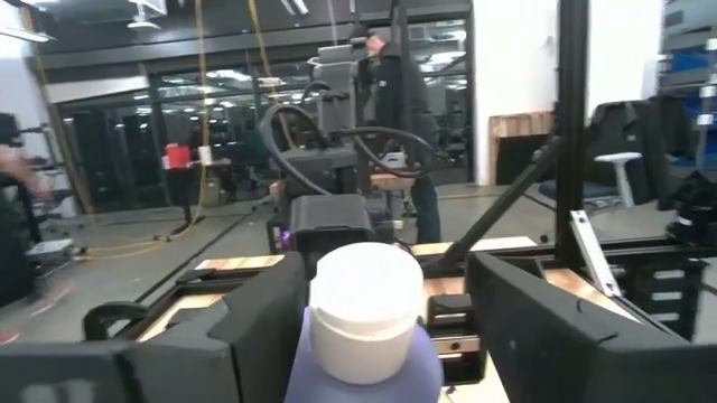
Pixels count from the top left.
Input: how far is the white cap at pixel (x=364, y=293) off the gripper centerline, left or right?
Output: About 0.9 cm to the left, I think.
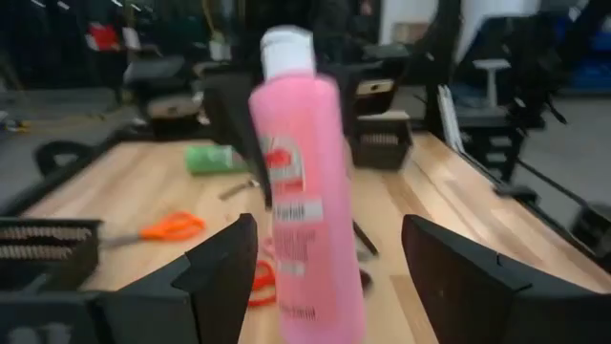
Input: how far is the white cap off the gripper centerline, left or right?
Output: About 2.1 cm to the left, I think.
